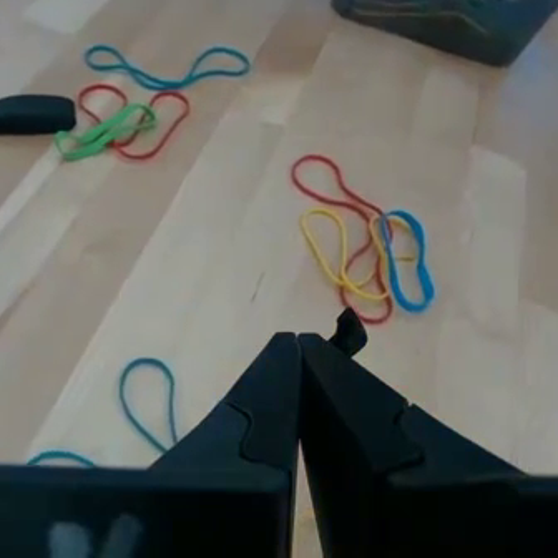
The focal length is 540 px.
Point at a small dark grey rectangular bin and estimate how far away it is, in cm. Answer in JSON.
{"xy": [470, 7], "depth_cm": 45.2}
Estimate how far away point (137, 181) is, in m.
0.358
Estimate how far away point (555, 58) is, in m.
0.506
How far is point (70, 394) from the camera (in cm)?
27.7
